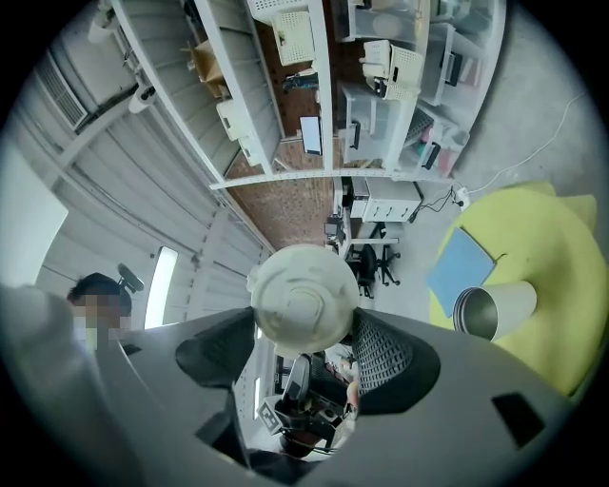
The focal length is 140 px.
From this vantage point, how far off is point x=436, y=229? -> 1.07 metres
From the viewpoint of this shot, is the round white lid near x=305, y=293 under 0.05 metres away? Return a boolean. -> False
Who's closer to the camera, point x=308, y=237 or point x=194, y=161? -> Point x=194, y=161
What's farther from the viewpoint: point x=229, y=292 or point x=367, y=209? -> Point x=229, y=292
Along the viewing direction, how far away is point x=258, y=311? -> 0.09 metres
Now find how far point x=367, y=209 is from the round white lid near x=305, y=293. -> 1.55 metres
